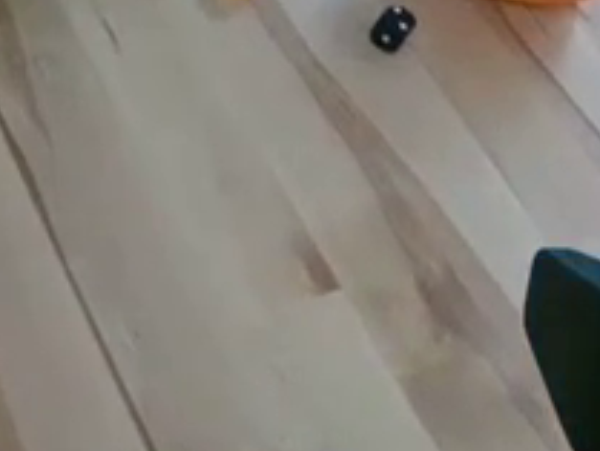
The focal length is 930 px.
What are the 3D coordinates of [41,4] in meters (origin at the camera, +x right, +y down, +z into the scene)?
(-0.100, -0.086, 0.349)

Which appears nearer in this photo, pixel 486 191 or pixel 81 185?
pixel 81 185

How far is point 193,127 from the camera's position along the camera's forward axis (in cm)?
34.5

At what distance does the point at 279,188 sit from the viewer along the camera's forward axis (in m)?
0.345

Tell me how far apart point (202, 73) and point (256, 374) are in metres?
0.120

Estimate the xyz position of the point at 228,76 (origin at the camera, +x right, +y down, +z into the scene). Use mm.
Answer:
(-29, -58, 363)

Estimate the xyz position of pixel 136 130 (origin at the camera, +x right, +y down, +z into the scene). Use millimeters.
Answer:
(-60, -34, 336)

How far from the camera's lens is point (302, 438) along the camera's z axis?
30.4 centimetres

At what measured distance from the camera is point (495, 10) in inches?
16.91

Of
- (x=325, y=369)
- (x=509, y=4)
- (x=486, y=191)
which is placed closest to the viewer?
(x=325, y=369)

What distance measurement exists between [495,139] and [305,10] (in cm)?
9.2

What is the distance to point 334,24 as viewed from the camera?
394mm

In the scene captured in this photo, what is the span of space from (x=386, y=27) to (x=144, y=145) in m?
0.117

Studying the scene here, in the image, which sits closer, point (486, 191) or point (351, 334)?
point (351, 334)

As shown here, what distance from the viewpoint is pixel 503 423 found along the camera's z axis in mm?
331

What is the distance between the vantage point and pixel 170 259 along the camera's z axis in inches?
12.47

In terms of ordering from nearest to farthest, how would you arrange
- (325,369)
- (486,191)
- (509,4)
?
(325,369), (486,191), (509,4)

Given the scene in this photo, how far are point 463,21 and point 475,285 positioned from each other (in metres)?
0.127

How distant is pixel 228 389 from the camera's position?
30.3cm

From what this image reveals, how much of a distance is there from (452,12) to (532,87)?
4.7 centimetres

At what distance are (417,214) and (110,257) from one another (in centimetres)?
11.8

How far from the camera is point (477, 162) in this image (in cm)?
38.3
